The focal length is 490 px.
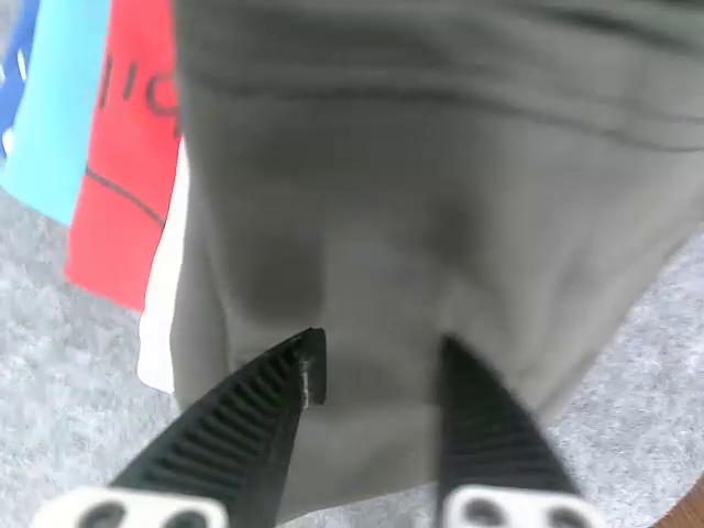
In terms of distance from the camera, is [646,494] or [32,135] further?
[646,494]

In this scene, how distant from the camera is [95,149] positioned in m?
0.16

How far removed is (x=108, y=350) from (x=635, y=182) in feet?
0.77

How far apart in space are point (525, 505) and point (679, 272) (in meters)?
0.17

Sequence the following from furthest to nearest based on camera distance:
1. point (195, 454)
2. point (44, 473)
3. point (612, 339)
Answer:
point (44, 473) → point (612, 339) → point (195, 454)

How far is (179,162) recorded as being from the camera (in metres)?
0.16

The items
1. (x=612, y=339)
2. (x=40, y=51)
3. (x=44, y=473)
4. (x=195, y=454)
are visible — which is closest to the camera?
(x=195, y=454)

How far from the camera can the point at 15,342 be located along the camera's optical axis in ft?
0.77

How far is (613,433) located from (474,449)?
16.6cm

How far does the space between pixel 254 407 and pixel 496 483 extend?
1.90 inches

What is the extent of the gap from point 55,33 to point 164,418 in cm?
17.7

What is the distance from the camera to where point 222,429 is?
0.305ft

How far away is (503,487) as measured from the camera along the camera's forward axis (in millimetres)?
79

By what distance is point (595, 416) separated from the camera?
0.22 meters

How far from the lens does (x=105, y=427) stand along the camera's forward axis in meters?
0.25

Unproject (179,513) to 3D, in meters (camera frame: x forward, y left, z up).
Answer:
(0.071, 0.026, -0.035)

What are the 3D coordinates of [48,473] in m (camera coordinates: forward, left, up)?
(0.268, 0.169, -0.113)

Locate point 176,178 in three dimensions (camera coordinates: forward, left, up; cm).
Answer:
(16.1, 6.0, 2.8)

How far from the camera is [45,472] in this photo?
26.8 cm

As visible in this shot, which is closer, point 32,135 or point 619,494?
point 32,135

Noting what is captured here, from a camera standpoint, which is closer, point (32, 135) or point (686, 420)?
point (32, 135)

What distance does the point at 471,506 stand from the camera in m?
0.07
